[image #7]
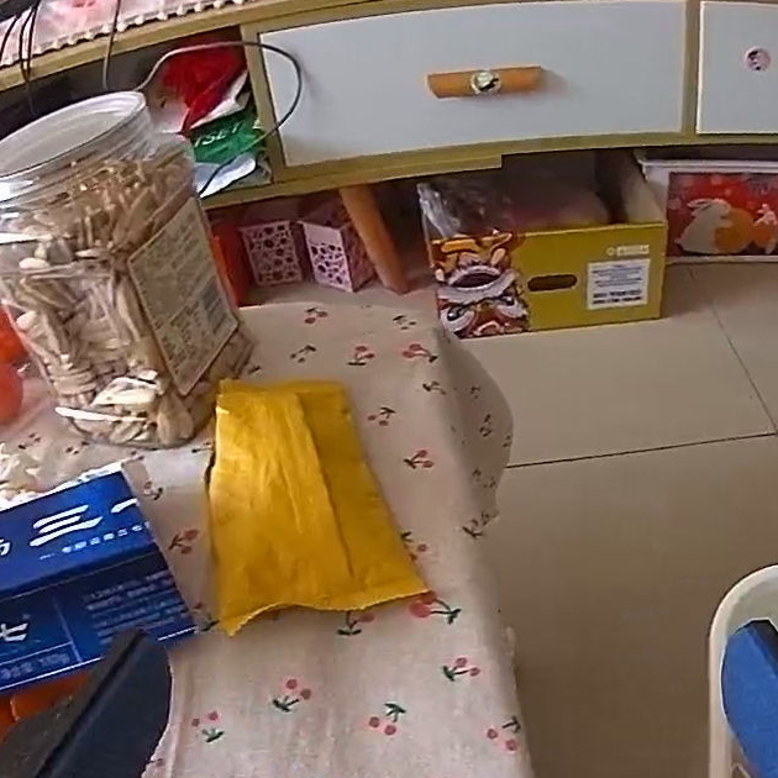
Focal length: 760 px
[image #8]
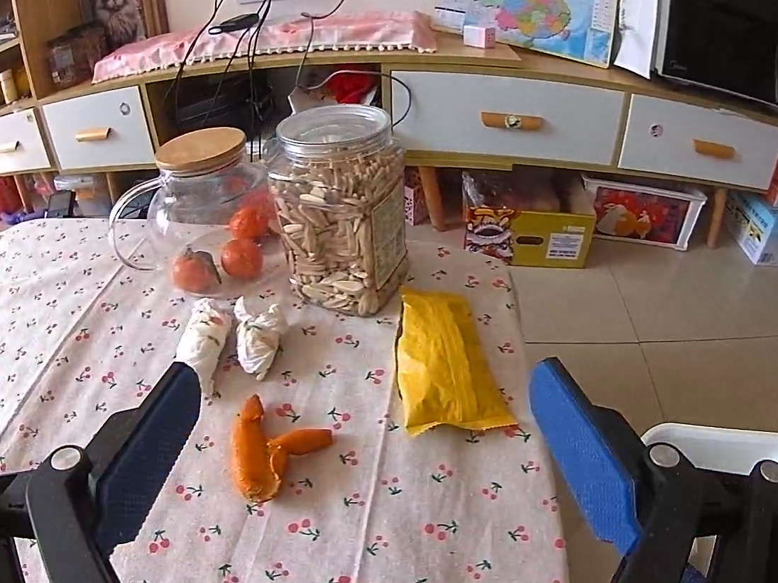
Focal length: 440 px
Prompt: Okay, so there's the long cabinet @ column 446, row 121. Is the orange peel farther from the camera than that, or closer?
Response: closer

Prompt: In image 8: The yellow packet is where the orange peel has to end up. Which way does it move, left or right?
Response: right

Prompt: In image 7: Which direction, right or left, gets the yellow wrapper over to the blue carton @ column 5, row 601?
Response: left

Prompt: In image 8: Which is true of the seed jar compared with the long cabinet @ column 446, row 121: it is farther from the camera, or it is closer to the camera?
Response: closer

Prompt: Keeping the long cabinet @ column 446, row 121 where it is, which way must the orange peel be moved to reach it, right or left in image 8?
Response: right

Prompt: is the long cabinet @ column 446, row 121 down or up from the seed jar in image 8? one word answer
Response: up

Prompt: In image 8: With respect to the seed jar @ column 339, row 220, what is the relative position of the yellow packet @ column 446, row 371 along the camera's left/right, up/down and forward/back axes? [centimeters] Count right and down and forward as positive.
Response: (7.4, 10.5, -3.7)

